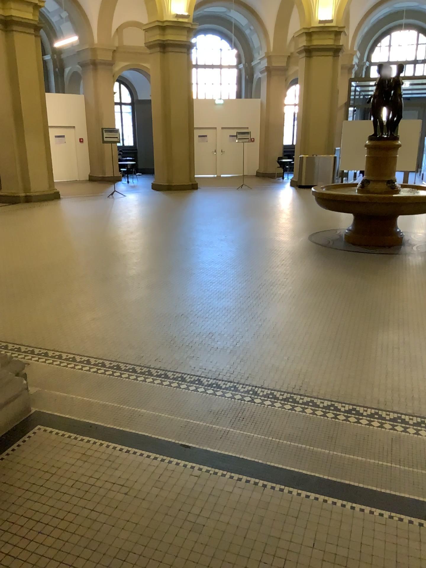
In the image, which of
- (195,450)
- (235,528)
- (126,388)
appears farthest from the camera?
(126,388)

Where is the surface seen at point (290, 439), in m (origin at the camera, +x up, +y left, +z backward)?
(-0.86, -0.42, -2.50)

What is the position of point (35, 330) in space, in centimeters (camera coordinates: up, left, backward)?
(-44, 147, -394)

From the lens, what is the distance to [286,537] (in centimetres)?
190

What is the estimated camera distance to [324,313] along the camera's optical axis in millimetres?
4297

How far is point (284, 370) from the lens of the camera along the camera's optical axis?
3.27 meters

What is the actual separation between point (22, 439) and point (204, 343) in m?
1.54

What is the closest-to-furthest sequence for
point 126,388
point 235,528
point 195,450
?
point 235,528 < point 195,450 < point 126,388

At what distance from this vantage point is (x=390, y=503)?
2.05 metres

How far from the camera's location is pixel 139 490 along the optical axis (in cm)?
214

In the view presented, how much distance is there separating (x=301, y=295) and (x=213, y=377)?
188 cm

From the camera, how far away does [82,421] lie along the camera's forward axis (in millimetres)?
2668

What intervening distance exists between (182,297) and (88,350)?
1.33 metres

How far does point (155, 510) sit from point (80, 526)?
31 cm

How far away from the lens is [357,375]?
319 centimetres

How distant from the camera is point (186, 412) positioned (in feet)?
9.07

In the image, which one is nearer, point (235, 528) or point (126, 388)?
point (235, 528)

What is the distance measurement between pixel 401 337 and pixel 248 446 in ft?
6.26

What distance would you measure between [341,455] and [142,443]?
102cm

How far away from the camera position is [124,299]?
463 cm

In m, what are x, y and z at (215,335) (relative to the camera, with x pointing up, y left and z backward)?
(-0.47, -0.03, -3.83)
